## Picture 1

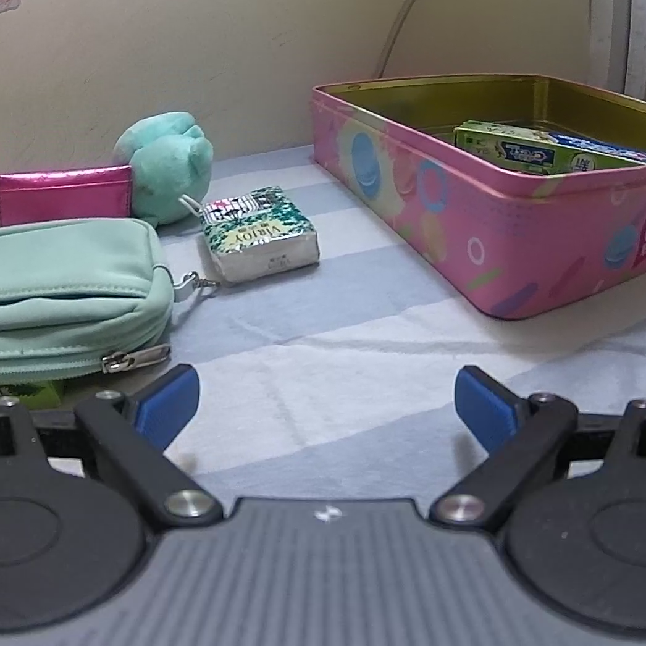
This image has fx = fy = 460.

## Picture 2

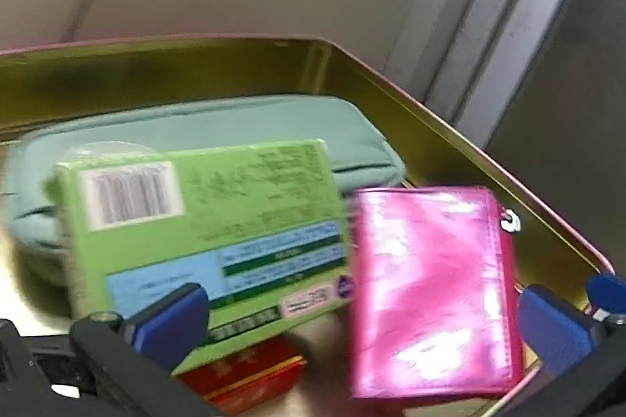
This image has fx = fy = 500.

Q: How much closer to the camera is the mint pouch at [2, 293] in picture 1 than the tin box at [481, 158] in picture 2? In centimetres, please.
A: 16.0 centimeters.
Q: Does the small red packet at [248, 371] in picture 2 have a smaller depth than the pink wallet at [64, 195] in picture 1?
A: Yes.
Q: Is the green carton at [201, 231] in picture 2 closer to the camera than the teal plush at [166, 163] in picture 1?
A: Yes.
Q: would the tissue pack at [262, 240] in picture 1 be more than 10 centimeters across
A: No.
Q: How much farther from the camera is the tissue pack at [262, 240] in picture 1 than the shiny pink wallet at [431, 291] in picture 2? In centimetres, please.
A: 4.0 centimeters.
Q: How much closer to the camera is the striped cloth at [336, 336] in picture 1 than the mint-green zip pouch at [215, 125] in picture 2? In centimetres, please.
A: 6.1 centimeters.
